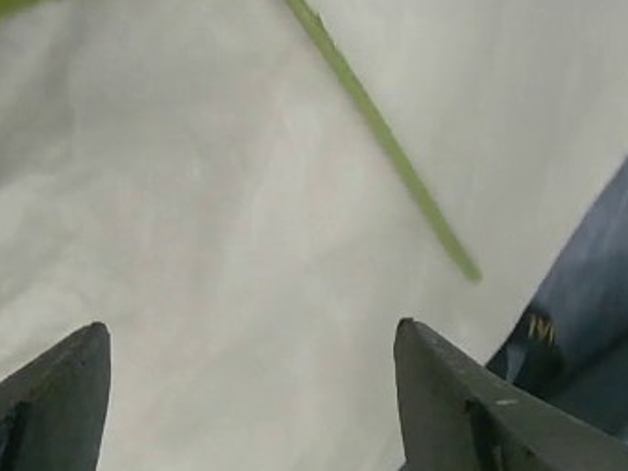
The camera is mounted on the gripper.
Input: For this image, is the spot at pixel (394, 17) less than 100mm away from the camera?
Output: No
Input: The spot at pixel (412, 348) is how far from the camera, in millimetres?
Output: Estimated at 136mm.
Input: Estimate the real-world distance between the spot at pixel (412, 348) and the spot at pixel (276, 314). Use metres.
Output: Straight line: 0.125m.
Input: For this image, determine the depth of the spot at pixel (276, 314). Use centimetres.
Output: Its depth is about 25.7cm.
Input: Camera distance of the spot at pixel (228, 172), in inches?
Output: About 8.6in from the camera.
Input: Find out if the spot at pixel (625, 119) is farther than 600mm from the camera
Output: No
